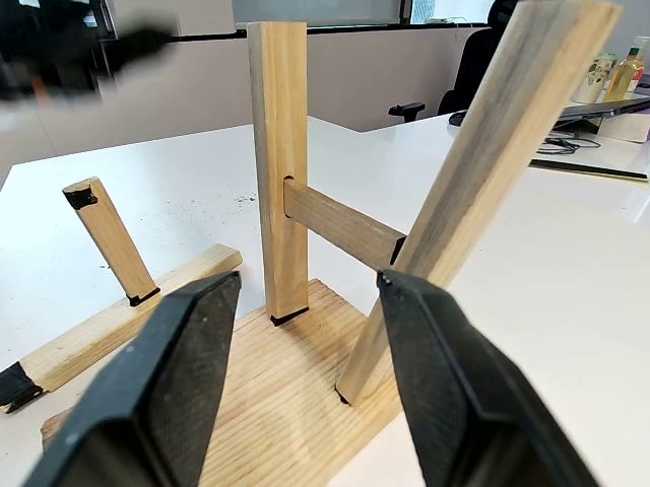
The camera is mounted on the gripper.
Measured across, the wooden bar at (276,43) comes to 3cm.
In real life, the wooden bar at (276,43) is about 21cm long.
